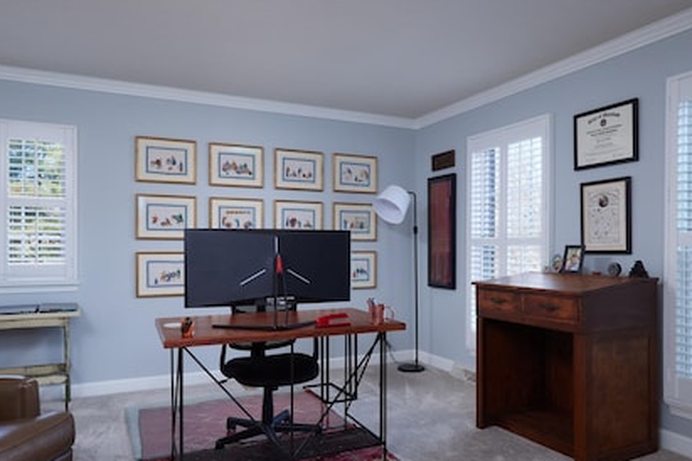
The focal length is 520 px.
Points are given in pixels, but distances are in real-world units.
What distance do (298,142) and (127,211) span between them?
165cm

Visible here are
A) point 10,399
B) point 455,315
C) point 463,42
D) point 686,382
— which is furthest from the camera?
point 455,315

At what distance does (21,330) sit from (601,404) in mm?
4101

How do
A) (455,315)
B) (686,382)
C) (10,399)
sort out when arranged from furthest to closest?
(455,315)
(686,382)
(10,399)

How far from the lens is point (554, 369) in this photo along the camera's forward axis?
362 cm

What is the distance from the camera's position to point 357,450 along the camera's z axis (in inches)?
118

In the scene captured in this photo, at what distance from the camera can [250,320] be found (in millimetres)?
2877

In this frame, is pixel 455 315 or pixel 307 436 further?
pixel 455 315

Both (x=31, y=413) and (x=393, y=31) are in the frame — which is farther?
(x=393, y=31)

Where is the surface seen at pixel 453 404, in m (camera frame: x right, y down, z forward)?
(0.84, 1.34, 3.92)

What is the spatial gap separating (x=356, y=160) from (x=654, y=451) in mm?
3529

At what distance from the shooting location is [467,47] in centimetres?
355

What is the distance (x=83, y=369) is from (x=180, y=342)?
237 centimetres

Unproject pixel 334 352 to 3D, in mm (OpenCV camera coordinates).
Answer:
(-109, 1230, 5184)

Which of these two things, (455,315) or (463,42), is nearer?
(463,42)

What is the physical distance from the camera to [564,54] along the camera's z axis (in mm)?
3624

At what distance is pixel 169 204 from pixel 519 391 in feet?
10.5

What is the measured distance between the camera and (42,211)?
4.19m

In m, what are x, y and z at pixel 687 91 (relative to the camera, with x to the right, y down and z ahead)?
(1.96, -0.79, 2.92)

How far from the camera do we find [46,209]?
420cm

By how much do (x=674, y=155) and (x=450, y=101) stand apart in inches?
88.0

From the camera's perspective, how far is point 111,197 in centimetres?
439

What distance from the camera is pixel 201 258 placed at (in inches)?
107
